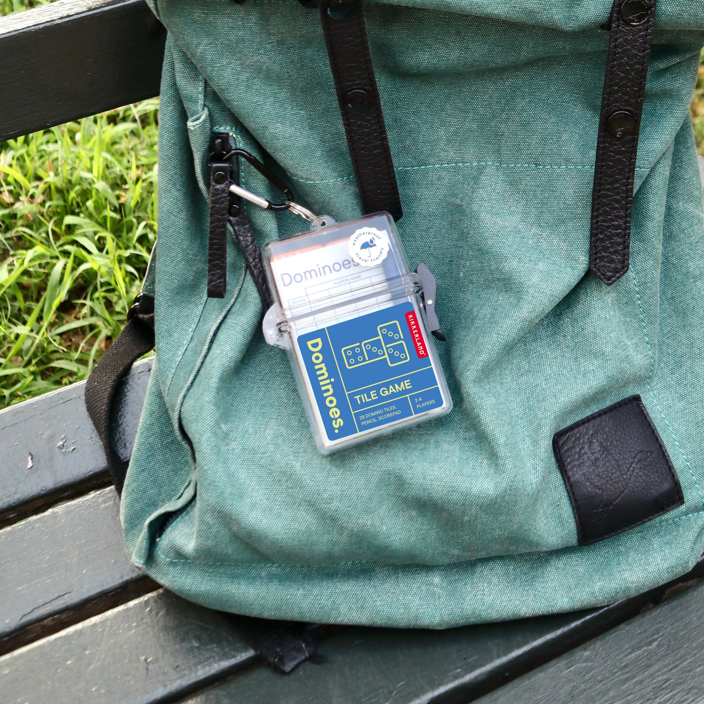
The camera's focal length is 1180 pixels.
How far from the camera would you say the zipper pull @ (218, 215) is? 581 mm
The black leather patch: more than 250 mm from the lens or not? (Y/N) Y
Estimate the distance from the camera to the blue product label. 590 mm
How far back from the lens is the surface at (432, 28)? 561 mm
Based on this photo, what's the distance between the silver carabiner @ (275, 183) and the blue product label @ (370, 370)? 105 mm
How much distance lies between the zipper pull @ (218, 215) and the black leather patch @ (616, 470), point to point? 245 mm
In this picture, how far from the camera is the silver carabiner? 591 mm
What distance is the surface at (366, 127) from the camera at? 573 mm
